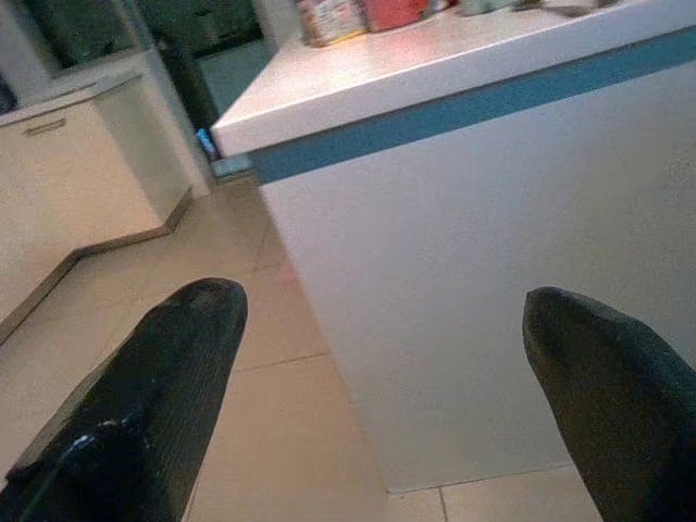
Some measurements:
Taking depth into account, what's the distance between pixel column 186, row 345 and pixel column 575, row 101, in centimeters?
49.2 centimeters
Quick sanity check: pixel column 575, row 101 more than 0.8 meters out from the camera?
no
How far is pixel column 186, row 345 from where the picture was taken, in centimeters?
7.2 centimeters
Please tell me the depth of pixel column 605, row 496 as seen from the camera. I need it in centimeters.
7.6 centimeters
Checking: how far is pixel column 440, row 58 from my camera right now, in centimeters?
42.4 centimeters
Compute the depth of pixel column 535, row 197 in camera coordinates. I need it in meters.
0.515 meters
